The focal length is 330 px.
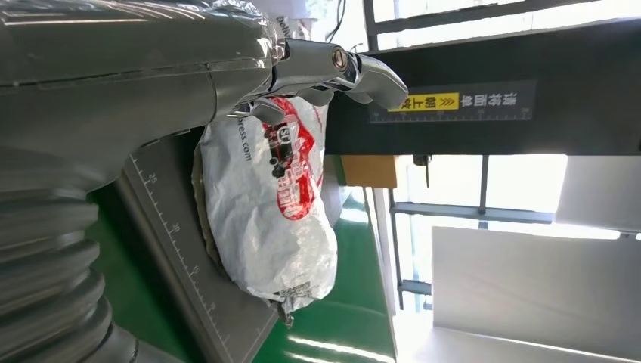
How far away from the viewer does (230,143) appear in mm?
255
